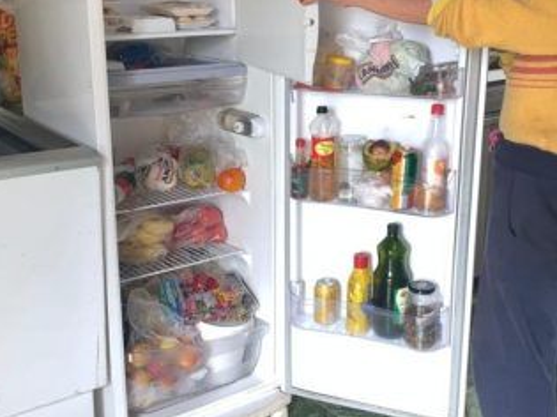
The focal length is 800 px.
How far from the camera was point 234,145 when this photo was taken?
222cm

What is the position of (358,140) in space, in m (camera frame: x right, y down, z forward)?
(0.20, -0.17, 2.03)

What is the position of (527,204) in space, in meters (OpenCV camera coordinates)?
(0.50, -0.01, 1.60)

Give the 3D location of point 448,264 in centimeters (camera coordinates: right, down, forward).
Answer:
(43, 14, 203)

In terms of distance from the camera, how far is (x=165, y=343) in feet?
6.96

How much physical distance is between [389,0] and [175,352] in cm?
108

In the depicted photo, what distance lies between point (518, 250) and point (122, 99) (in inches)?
39.2

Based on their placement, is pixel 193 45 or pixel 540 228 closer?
pixel 540 228

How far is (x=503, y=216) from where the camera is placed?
1.65m

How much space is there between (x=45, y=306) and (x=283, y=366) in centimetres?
72

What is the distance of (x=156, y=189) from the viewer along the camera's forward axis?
2.12 metres

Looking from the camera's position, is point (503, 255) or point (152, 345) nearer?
point (503, 255)

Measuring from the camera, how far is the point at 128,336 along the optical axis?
215 cm

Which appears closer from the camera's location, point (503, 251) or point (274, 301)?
point (503, 251)

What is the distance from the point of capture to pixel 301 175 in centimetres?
201

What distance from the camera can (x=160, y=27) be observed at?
1890 mm

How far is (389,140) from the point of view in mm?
2020

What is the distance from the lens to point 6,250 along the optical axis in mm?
1650

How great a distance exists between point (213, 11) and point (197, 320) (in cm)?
83

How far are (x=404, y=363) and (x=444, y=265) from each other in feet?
0.92

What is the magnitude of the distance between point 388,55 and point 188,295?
872 millimetres
